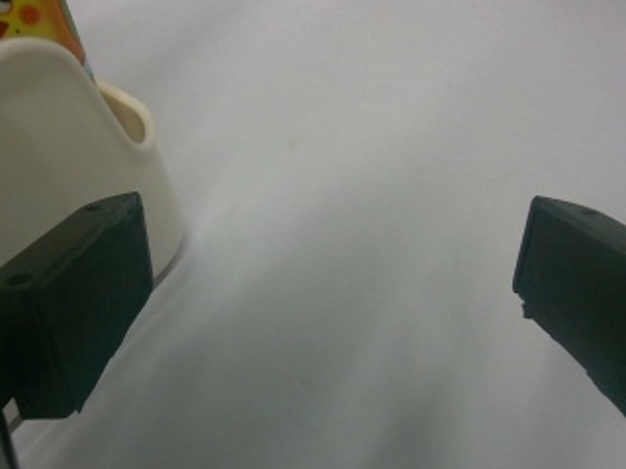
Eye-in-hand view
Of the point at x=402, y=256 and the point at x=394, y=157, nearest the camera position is the point at x=402, y=256.
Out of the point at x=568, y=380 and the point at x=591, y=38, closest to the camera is the point at x=568, y=380.
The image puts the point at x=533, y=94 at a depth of 19.2 cm.
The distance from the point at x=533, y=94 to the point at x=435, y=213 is 8.4 cm.
